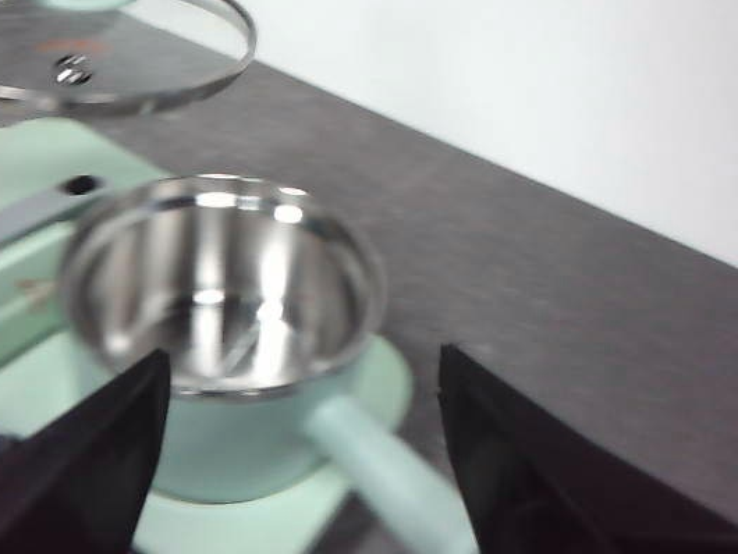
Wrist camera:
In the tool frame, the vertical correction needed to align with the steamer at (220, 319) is 119 millimetres down.
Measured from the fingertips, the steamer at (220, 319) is 256 millimetres away.
